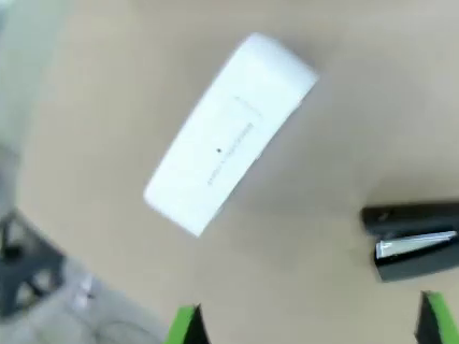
Prompt: Do you know how wide the white box at column 229, row 133 is (mm)? Number only.
Response: 49

Prompt: Could you figure out which of the white box at column 229, row 133 and the black stapler at column 440, row 240 is farther away?
Response: black stapler

